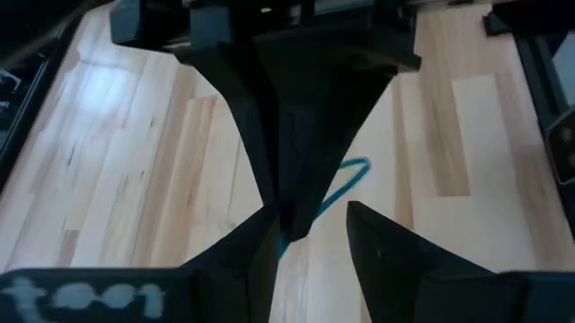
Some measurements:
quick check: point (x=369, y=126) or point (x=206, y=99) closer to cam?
point (x=369, y=126)
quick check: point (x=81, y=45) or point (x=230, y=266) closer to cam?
point (x=230, y=266)
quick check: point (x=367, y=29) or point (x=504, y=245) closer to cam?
point (x=367, y=29)
